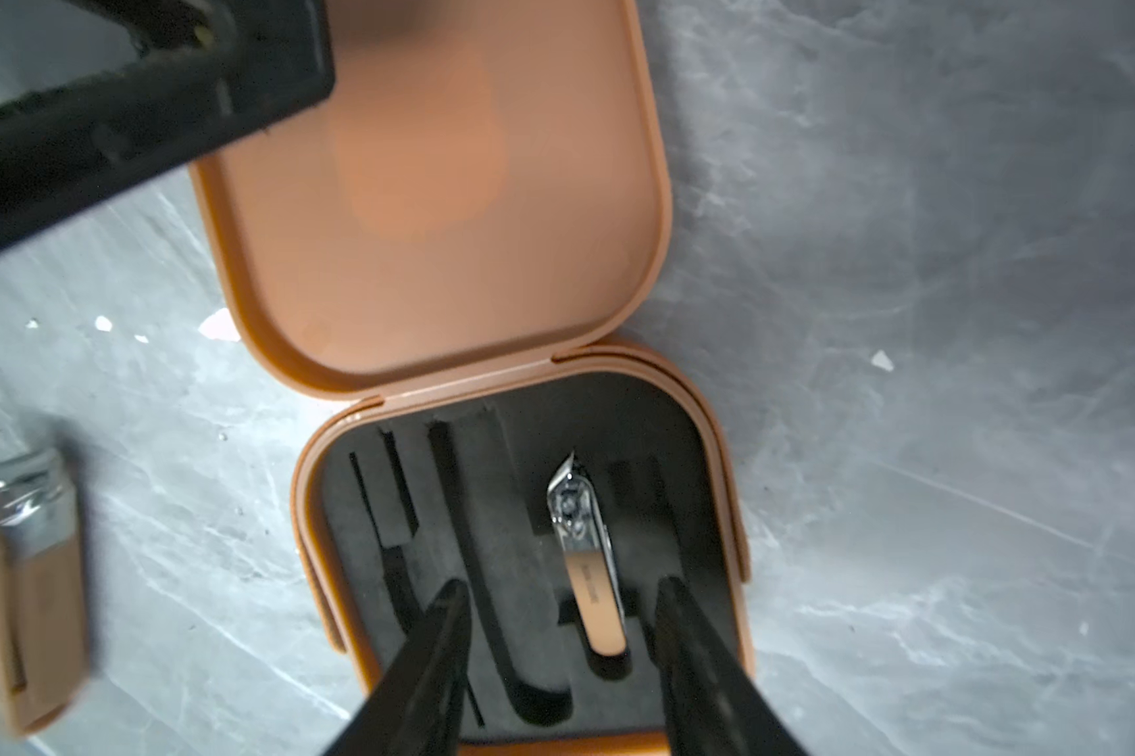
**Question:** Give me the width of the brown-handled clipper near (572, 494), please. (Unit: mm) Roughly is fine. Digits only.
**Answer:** 12

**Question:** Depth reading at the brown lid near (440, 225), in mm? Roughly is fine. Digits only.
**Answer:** 104

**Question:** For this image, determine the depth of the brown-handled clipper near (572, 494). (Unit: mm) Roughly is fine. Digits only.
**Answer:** 105

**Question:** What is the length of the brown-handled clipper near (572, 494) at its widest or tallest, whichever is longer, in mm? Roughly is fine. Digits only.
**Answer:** 49

